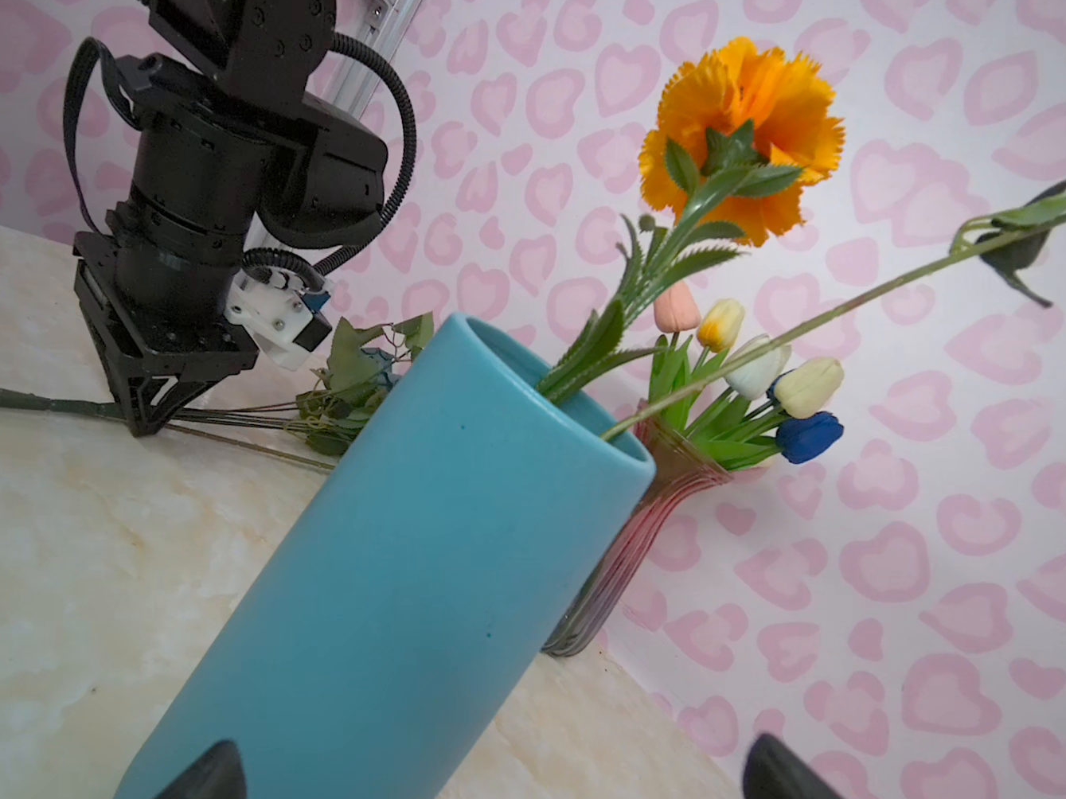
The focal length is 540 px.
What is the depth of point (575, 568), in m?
0.142
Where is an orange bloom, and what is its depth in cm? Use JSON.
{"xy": [743, 85], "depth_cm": 21.5}
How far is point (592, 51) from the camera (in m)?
0.593
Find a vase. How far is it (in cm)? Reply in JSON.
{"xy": [376, 645], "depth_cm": 13.6}
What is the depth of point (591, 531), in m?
0.138
